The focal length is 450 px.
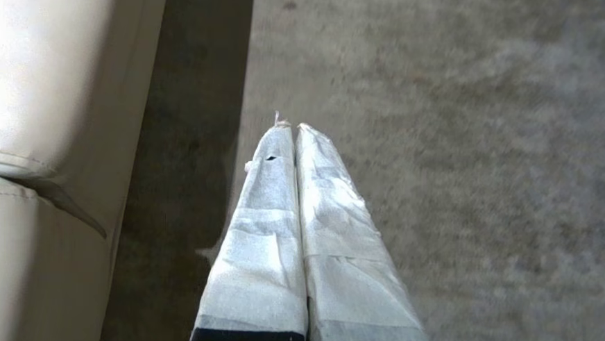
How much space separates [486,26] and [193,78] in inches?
22.30

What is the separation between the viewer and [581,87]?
0.893 m

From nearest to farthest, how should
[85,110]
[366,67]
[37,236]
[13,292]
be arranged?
[13,292], [37,236], [85,110], [366,67]

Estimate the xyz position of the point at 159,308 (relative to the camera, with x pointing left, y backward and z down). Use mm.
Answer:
(206, -632, 198)

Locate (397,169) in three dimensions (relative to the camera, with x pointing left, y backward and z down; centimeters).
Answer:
(-15.3, -77.2, -0.1)

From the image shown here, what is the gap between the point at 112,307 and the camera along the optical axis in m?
0.617

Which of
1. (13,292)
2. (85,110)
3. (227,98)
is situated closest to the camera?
(13,292)

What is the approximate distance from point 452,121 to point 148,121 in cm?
52.1

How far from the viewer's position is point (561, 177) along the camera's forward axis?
825 millimetres

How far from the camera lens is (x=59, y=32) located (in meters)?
0.287

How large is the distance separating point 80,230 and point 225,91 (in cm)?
44.2

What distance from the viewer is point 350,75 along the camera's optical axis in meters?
0.811

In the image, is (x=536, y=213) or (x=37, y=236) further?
(x=536, y=213)

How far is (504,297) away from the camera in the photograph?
0.740 meters

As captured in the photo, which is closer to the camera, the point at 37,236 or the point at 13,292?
the point at 13,292

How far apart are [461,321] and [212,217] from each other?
0.409m

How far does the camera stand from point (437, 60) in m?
0.853

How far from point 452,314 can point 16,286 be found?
630 mm

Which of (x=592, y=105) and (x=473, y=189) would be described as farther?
(x=592, y=105)

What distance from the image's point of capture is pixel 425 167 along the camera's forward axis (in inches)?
30.80

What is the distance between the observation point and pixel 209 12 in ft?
2.615

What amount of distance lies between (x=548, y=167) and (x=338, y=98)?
379 mm

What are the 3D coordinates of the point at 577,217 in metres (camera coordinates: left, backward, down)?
(-0.453, -0.807, 0.077)
